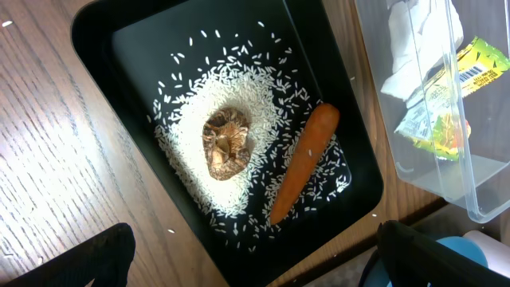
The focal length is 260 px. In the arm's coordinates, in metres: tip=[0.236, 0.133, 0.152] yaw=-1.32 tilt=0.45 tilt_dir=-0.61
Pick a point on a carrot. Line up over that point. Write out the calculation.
Carrot: at (317, 132)
Spot straight below the gripper: (197, 152)
Offset right in the image ≈ 0.112 m
Offset up in the image ≈ 0.019 m
Image right, in the arm's axes = (cos(yaw), sin(yaw)) = (cos(-1.32), sin(-1.32)) = (0.248, -0.969)
Image up, in the arm's axes = (-sin(yaw), cos(yaw)) = (0.969, 0.248)
Move = offset right × image right + offset up × image up = 0.112 × (0.248, -0.969) + 0.019 × (0.969, 0.248) = (0.046, -0.104) m
Goal = tip + move = (0.236, 0.133) + (0.046, -0.104) = (0.282, 0.029) m
Distance to move = √(0.046² + (-0.104)²) = 0.114 m
Lined up already (within 0.02 m)? 0.114 ≥ 0.02, so no
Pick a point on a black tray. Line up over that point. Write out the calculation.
Black tray: at (249, 268)
Spot straight below the gripper: (197, 152)
Offset right in the image ≈ 0.050 m
Offset up in the image ≈ -0.127 m
Image right, in the arm's axes = (cos(yaw), sin(yaw)) = (cos(-1.32), sin(-1.32)) = (0.248, -0.969)
Image up, in the arm's axes = (-sin(yaw), cos(yaw)) = (0.969, 0.248)
Move = offset right × image right + offset up × image up = 0.050 × (0.248, -0.969) + (-0.127) × (0.969, 0.248) = (-0.111, -0.080) m
Goal = tip + move = (0.236, 0.133) + (-0.111, -0.080) = (0.125, 0.053) m
Distance to move = √((-0.111)² + (-0.080)²) = 0.137 m
Lined up already (within 0.02 m)? 0.137 ≥ 0.02, so no
